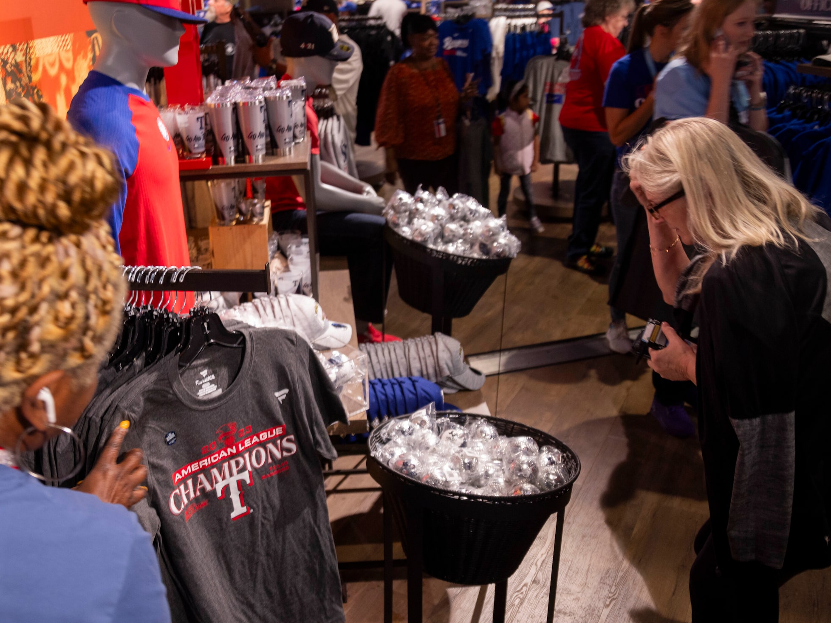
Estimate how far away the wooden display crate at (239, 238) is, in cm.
260.9
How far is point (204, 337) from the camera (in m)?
1.589
